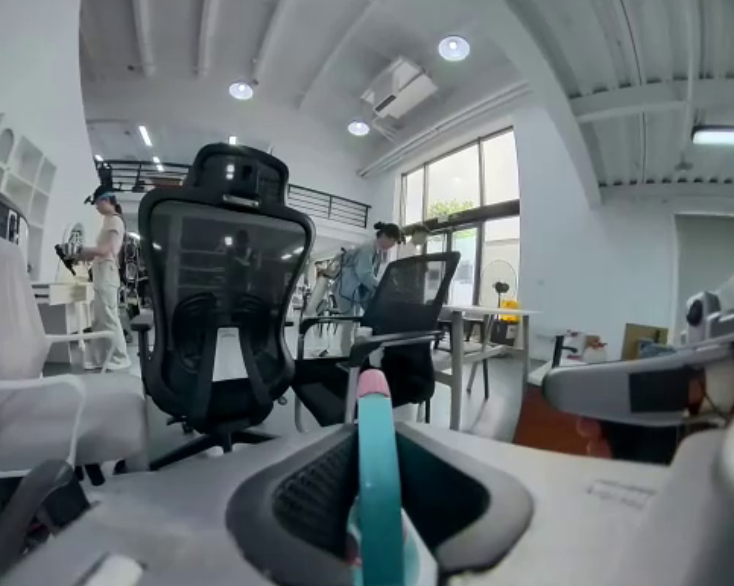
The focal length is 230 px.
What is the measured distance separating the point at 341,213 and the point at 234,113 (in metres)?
3.513

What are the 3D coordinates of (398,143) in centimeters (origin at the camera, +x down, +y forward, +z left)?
(-347.8, 480.0, -73.3)

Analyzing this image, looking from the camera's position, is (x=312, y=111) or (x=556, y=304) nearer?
(x=556, y=304)

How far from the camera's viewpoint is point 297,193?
515.2 cm

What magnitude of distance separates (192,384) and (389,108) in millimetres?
5294

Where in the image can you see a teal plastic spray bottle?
[376,512]

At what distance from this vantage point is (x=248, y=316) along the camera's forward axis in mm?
668

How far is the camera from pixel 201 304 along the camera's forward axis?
1.866 ft

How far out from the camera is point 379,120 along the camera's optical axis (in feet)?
14.993

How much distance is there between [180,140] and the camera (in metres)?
3.676

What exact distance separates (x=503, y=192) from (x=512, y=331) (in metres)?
2.390

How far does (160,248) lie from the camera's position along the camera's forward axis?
0.462m

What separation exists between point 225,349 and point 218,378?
0.276 ft

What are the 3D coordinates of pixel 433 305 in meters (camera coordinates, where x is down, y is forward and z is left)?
(0.046, 0.812, -0.243)

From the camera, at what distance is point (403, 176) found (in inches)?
218.38

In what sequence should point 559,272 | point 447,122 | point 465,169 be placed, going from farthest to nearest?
point 465,169 → point 447,122 → point 559,272

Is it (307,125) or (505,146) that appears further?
(307,125)

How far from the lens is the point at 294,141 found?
4.846 meters
